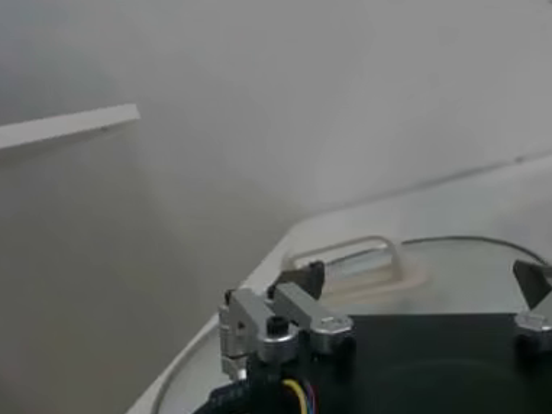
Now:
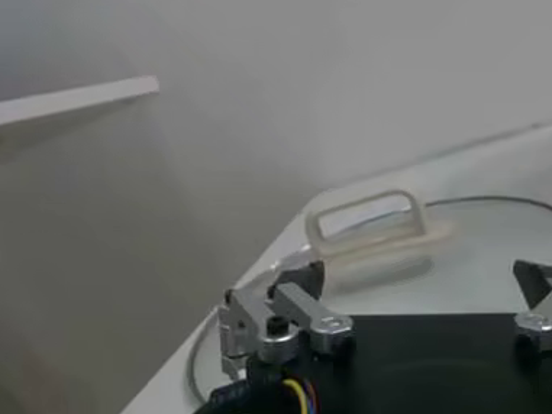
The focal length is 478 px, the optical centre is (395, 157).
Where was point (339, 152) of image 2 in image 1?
[322, 182]
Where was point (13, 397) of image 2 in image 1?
out of view
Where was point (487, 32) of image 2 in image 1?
[473, 67]
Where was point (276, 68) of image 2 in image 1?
[260, 96]
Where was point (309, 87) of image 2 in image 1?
[293, 115]
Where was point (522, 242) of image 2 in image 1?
[501, 291]
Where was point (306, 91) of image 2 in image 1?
[290, 120]
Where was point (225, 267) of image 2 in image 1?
[201, 295]
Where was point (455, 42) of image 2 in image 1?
[441, 76]
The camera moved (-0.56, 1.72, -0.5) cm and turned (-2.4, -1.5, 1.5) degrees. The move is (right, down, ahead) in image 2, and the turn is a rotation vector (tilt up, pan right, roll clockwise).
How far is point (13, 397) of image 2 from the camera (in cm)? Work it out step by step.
In image 1: out of view, so can't triangulate
Depth ~ 92.1 cm
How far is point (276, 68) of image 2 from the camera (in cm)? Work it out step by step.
In image 1: (260, 96)
Lens distortion: small
With the camera's turn undone = (260, 96) rotated by (2.4, 1.5, -1.5) degrees = (271, 79)
Parallax in y = 79 - 68 = 11 px
Pixels from centre = 79 - 157 = -78 px
Depth = (focal length * move down - pixels from centre * move ahead) / parallax = (478 * 1.72 - (-78) * (-0.5)) / 11 = (822.16 - 39) / 11 = 783.16 / 11 = 71.2 cm
